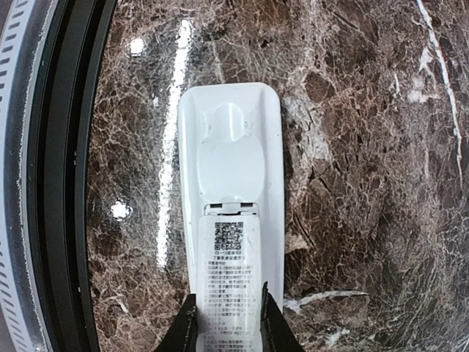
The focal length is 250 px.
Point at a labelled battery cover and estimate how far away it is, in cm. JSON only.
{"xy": [229, 279], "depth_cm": 8.4}
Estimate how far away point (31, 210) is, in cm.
14.3
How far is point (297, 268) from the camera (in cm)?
13.1
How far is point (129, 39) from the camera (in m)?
0.128
